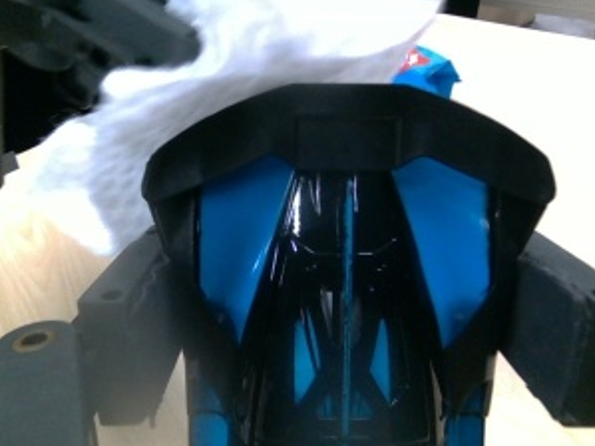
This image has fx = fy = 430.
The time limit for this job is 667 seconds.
Now determine: the glossy blue-and-black plastic toy at column 341, row 281 or the spot at pixel column 536, row 425, which is farther from the camera? Return JSON.
Answer: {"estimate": "spot at pixel column 536, row 425"}
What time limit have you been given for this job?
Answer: 667 seconds
How far is the spot at pixel column 239, row 174 from the glossy blue-and-black plastic toy at column 341, row 281, in mm? Return JSON.
Answer: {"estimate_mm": 25}
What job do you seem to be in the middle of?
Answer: Possibly wiping or tidying a table
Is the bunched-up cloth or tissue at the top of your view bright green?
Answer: No, the bunched-up material is white.
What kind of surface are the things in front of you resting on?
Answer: They are on a pale, light wood-look surface.
